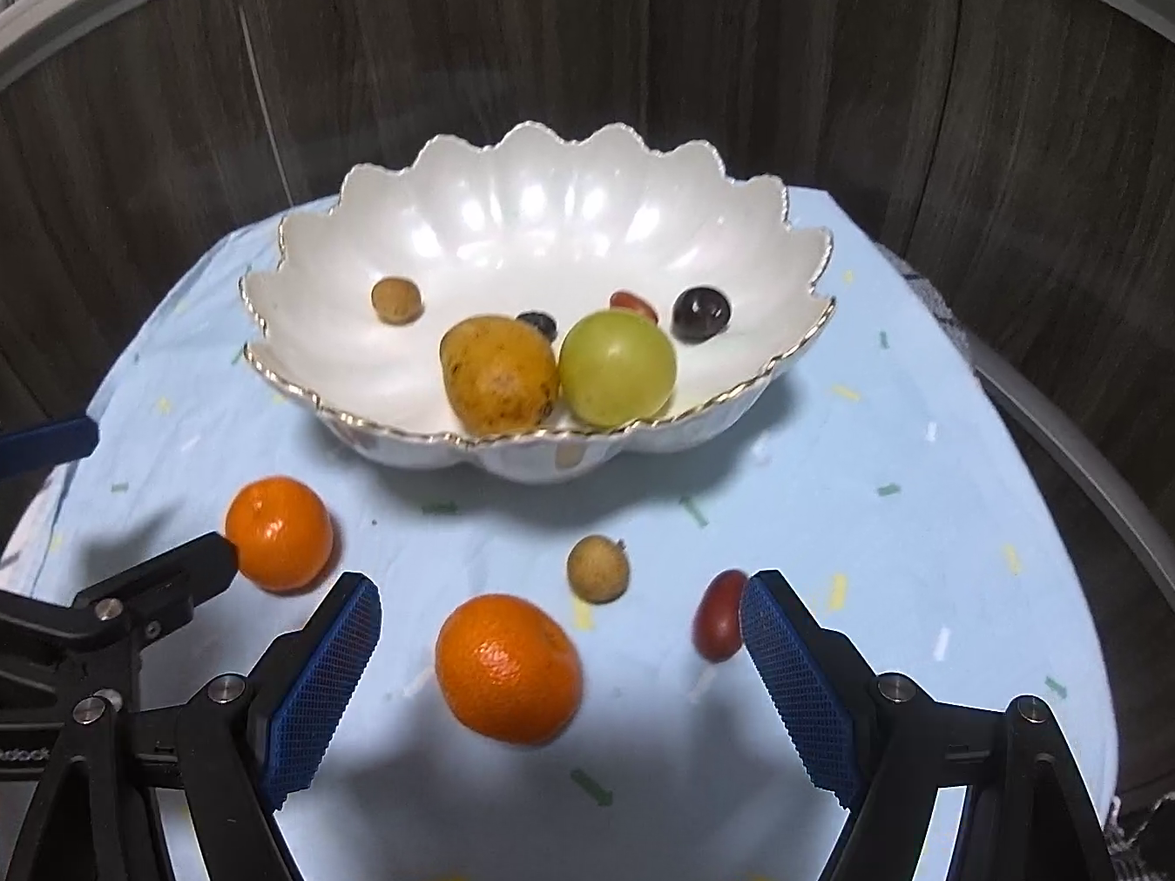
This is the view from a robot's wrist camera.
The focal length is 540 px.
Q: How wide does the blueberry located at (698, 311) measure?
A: 29mm
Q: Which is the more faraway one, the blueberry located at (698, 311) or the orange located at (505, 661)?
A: The blueberry
